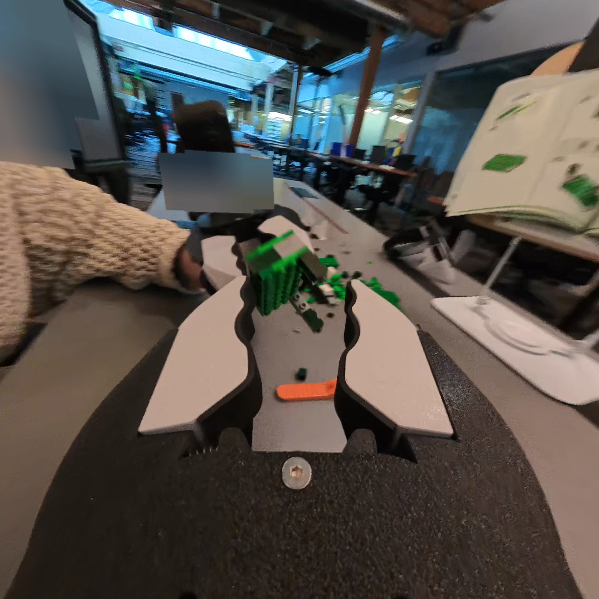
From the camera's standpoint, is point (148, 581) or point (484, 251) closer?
point (148, 581)

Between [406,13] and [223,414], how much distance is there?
19.803ft

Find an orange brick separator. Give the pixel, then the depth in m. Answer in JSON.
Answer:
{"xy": [306, 390], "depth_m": 0.244}

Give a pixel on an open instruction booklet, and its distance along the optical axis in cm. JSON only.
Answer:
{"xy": [534, 155], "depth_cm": 31.1}

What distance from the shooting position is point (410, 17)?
3785 mm

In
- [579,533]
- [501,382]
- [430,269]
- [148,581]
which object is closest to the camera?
[148,581]

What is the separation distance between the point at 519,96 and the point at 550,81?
0.099 feet

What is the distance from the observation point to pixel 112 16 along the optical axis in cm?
480.1

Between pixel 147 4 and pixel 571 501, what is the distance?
25.680ft

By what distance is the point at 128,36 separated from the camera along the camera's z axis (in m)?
4.92

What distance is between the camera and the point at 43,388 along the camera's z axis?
0.21m

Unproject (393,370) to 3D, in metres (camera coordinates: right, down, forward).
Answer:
(0.028, 0.021, 0.076)

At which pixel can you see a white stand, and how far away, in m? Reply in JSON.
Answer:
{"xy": [518, 343], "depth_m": 0.378}

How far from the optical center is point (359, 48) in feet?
14.54

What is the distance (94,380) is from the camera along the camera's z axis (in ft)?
0.72

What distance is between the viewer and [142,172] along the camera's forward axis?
3901mm

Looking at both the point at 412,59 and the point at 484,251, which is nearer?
the point at 484,251

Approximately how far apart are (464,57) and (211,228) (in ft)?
20.09

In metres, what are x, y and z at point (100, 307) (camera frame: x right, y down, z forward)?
(-0.236, 0.010, 0.299)

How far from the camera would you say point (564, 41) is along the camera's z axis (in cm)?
295.6
